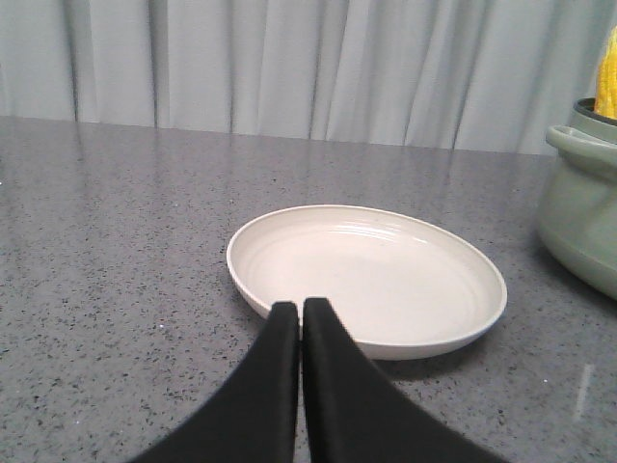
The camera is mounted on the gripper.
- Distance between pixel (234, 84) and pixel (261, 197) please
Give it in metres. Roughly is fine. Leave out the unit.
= 0.31
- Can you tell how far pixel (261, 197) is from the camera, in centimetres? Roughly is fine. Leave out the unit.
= 53
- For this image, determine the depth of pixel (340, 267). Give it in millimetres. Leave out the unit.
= 374
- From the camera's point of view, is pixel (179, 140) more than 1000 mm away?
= no
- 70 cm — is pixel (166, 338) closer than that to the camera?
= yes
